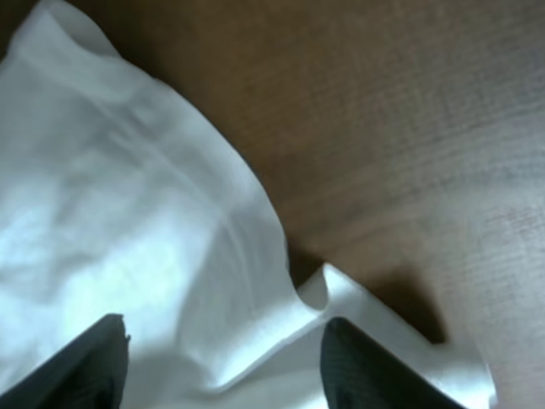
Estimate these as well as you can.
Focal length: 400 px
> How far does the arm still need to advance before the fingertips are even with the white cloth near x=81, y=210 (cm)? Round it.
~6cm
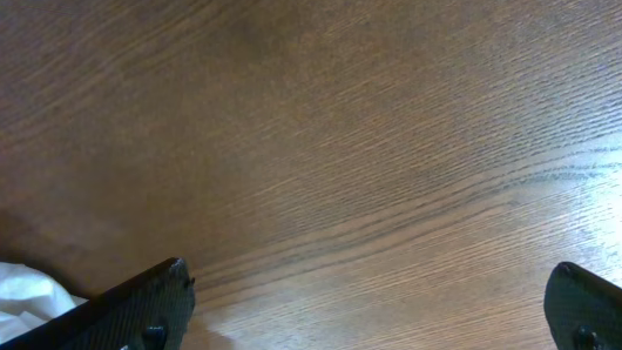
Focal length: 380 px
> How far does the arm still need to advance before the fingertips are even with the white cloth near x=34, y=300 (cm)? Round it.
~15cm
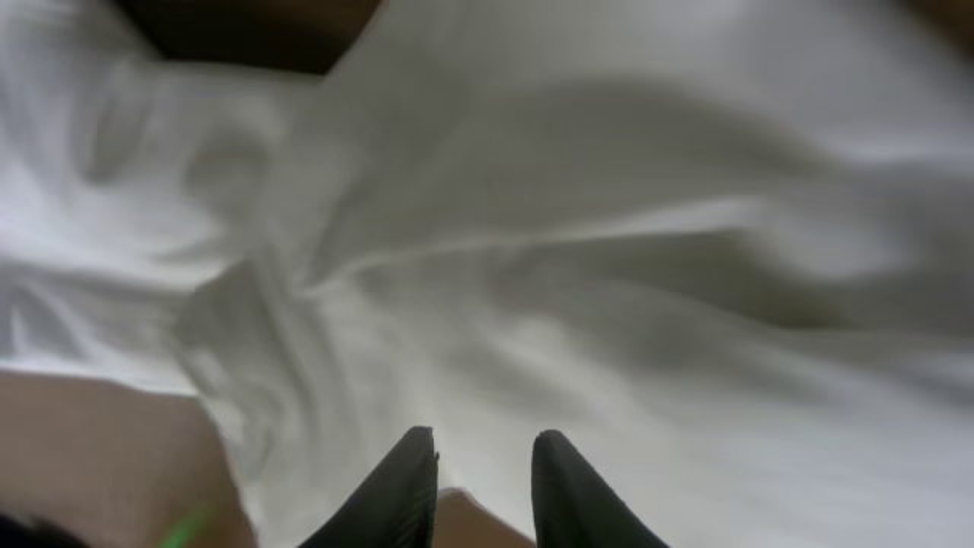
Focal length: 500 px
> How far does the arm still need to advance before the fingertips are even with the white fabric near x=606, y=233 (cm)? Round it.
~6cm
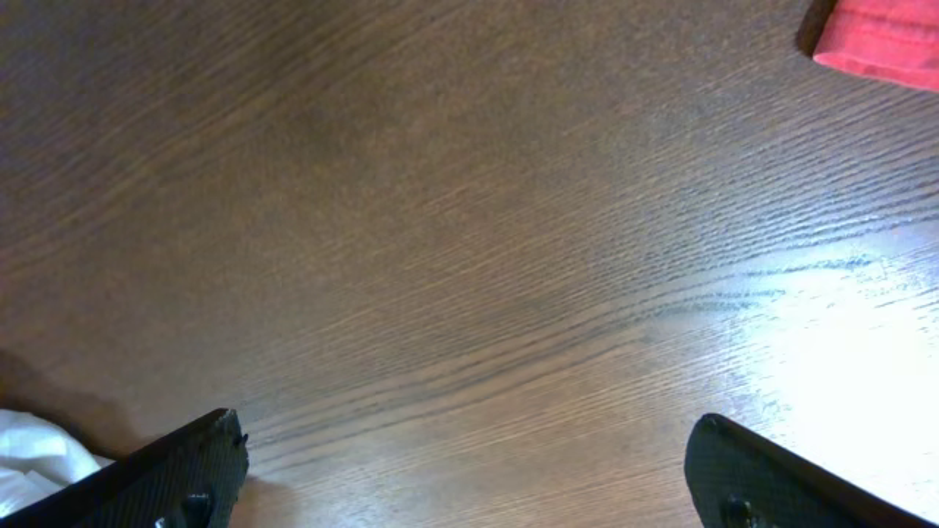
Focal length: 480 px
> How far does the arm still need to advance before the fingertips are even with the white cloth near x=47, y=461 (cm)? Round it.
~15cm
